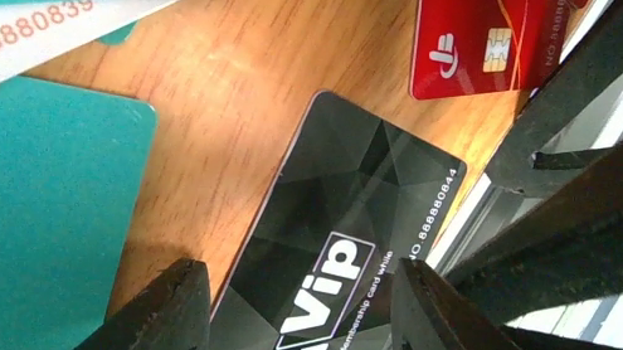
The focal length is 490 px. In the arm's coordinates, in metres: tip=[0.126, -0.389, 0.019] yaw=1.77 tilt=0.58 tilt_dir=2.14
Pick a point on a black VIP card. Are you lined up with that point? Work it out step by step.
Black VIP card: at (360, 197)
Going straight down, the gripper lands at: (272, 259)
Error right in the image ≈ 0.022 m
Error up in the image ≈ 0.010 m
Image right, in the arm's axes = (cos(yaw), sin(yaw)) = (cos(1.77), sin(1.77)) = (-0.198, 0.980)
Image up, in the arm's axes = (-sin(yaw), cos(yaw)) = (-0.980, -0.198)
Move = error right × image right + error up × image up = 0.022 × (-0.198, 0.980) + 0.010 × (-0.980, -0.198) = (-0.014, 0.020) m
New position = tip + move = (0.126, -0.389) + (-0.014, 0.020) = (0.112, -0.369) m
Length of the move = √((-0.014)² + 0.020²) = 0.024 m
Lined up (within 0.02 m)? 0.024 ≥ 0.02, so no
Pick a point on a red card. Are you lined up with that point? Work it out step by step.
Red card: at (492, 15)
Going straight down, the gripper lands at: (272, 259)
Error right in the image ≈ 0.061 m
Error up in the image ≈ 0.050 m
Image right, in the arm's axes = (cos(yaw), sin(yaw)) = (cos(1.77), sin(1.77)) = (-0.198, 0.980)
Image up, in the arm's axes = (-sin(yaw), cos(yaw)) = (-0.980, -0.198)
Move = error right × image right + error up × image up = 0.061 × (-0.198, 0.980) + 0.050 × (-0.980, -0.198) = (-0.061, 0.050) m
New position = tip + move = (0.126, -0.389) + (-0.061, 0.050) = (0.065, -0.339) m
Length of the move = √((-0.061)² + 0.050²) = 0.079 m
Lined up (within 0.02 m)? 0.079 ≥ 0.02, so no
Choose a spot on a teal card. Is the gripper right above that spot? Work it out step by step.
Teal card: at (19, 181)
Going straight down, the gripper lands at: (272, 259)
Error right in the image ≈ -0.044 m
Error up in the image ≈ 0.027 m
Image right, in the arm's axes = (cos(yaw), sin(yaw)) = (cos(1.77), sin(1.77)) = (-0.198, 0.980)
Image up, in the arm's axes = (-sin(yaw), cos(yaw)) = (-0.980, -0.198)
Move = error right × image right + error up × image up = -0.044 × (-0.198, 0.980) + 0.027 × (-0.980, -0.198) = (-0.018, -0.048) m
New position = tip + move = (0.126, -0.389) + (-0.018, -0.048) = (0.108, -0.437) m
Length of the move = √((-0.018)² + (-0.048)²) = 0.051 m
Lined up (within 0.02 m)? 0.051 ≥ 0.02, so no
